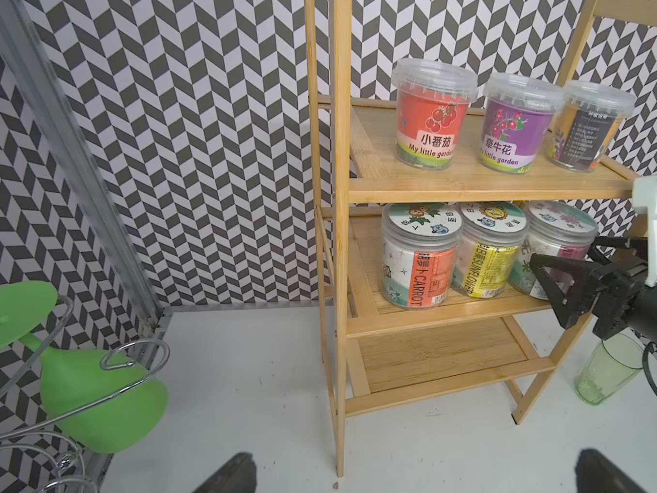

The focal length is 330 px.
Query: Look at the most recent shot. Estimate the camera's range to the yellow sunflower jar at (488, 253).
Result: approx. 12 inches
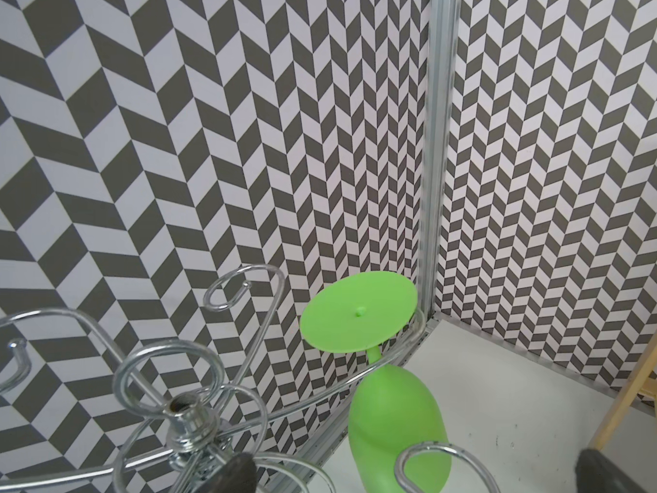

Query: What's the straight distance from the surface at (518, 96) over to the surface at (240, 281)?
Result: approx. 17 inches
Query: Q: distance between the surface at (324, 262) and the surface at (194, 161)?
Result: approx. 8 inches
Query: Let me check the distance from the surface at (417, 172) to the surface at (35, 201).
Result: approx. 18 inches
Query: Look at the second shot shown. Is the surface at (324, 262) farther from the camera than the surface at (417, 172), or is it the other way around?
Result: the surface at (417, 172)
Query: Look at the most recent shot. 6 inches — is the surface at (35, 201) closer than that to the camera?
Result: no
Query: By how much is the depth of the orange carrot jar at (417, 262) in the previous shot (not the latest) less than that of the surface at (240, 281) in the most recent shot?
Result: 3 inches
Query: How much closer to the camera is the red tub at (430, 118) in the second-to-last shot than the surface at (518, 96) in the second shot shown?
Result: 7 inches
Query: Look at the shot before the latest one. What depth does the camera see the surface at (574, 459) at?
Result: approx. 18 inches
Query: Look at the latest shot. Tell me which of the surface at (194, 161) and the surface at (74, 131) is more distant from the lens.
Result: the surface at (194, 161)
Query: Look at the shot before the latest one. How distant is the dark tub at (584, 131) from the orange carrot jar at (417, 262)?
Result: approx. 7 inches
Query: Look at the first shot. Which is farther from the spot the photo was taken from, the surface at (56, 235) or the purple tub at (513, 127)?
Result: the surface at (56, 235)
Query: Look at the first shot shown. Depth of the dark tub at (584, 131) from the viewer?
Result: approx. 10 inches
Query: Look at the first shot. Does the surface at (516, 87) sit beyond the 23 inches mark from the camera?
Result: no
